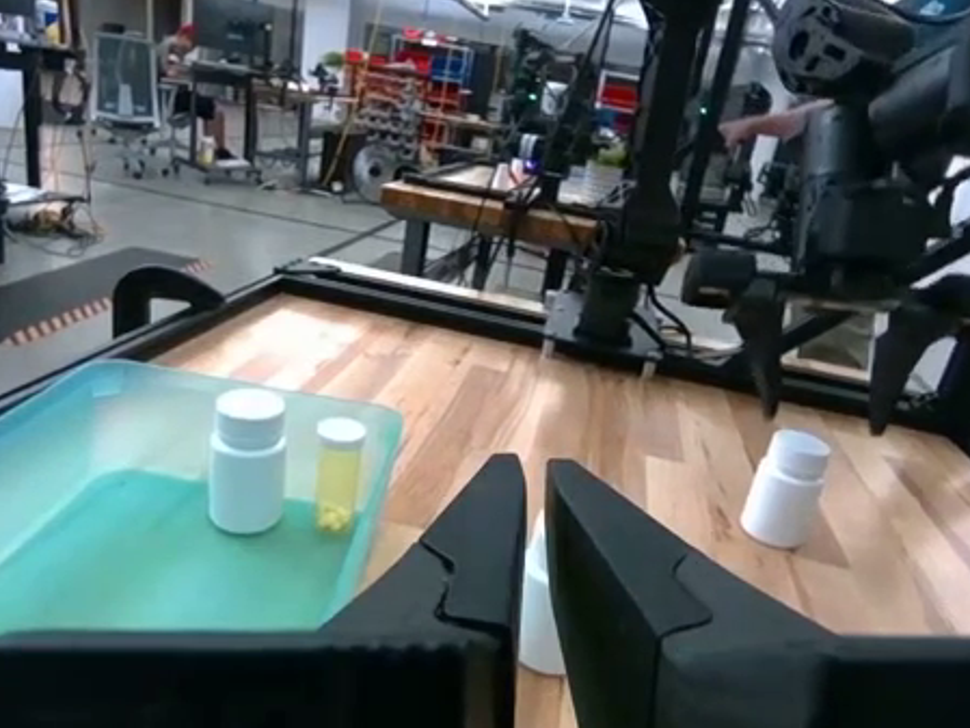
Q: If the small yellowish bottle at 338,430 were nudged away from the picture's centre line, which way would it travel, left or right?
A: left
Q: Using clock directions with 12 straight ahead, is the white-capped bottle at 247,446 nearer 9 o'clock or 3 o'clock for someone behind the camera facing the same way?
A: 9 o'clock
Q: Which side of the frame, left or right, holds the white-capped bottle at 247,446?
A: left
